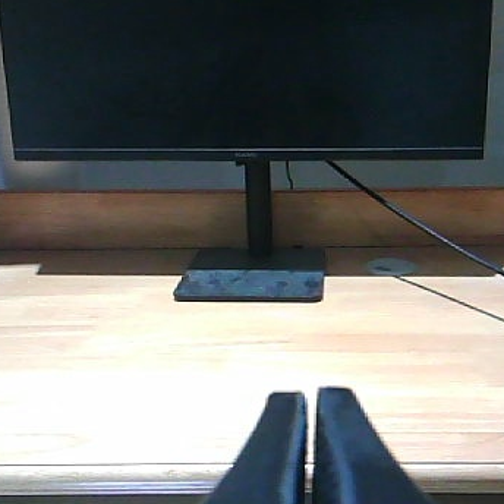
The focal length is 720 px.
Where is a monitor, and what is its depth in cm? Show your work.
Location: (243, 43)
Endpoints: (10, 116), (485, 116)
Size in the image = 485 − 10 = 475 px
Physical size ≈ 54.9 cm
Distance = focal length × physical size / size in the image = 720 × 54.9 / 475 = 83.2 cm
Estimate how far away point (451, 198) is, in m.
1.04
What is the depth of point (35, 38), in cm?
81.0
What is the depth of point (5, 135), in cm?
101.5
